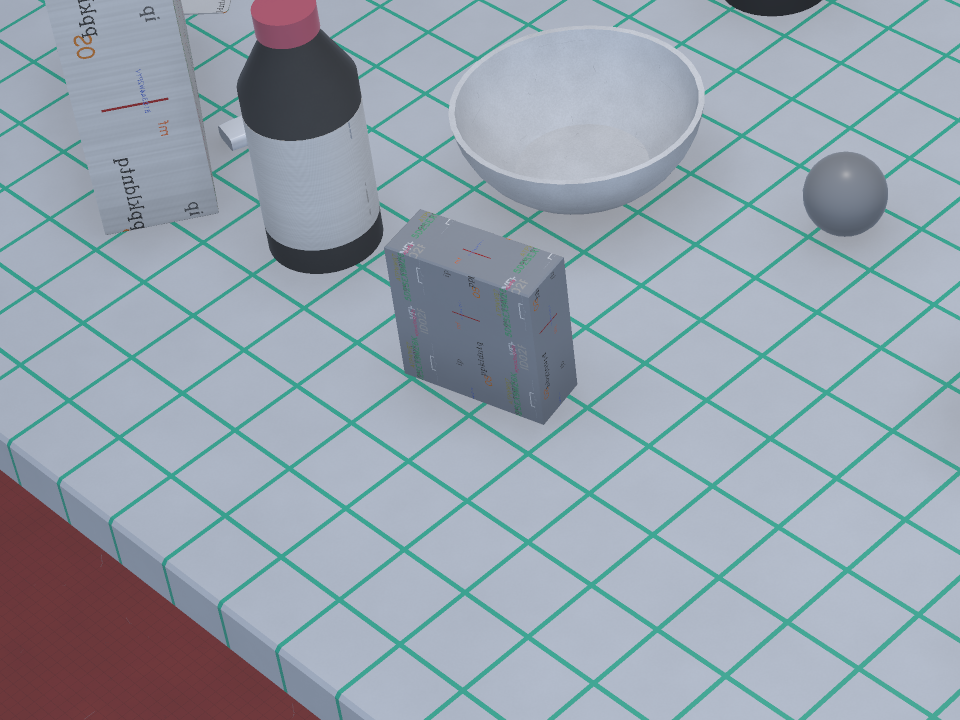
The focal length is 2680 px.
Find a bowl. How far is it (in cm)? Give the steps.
Position in the image: (577, 117)
Opposite edges: (456, 140), (704, 99)
Size in the image = √((704 − 456)² + (140 − 99)²) = 251 px
Actual size ≈ 12.0 cm
Depth = focal length × actual size ÷ size in the image = 2680 × 12.0 ÷ 251 = 128.1 cm
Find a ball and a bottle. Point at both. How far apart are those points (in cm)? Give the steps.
Ball: at (845, 194), depth ≈ 123.7 cm
Bottle: at (308, 142), depth ≈ 123.0 cm
Gap across the image ≈ 24.9 cm
Depth gap = 123.7 − 123.0 = 0.7 cm
Distance = √(gap across the image² + depth gap²) = √(24.9² + 0.7²) = 24.9 cm
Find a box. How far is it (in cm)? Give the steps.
Position in the image: (482, 315)
Opposite edges: (390, 285), (573, 347)
Size in the image = √((573 − 390)² + (347 − 285)²) = 193 px
Actual size ≈ 8.6 cm
Depth = focal length × actual size ÷ size in the image = 2680 × 8.6 ÷ 193 = 119.4 cm
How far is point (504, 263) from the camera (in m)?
1.16
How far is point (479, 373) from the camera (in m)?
1.20
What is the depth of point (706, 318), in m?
1.23
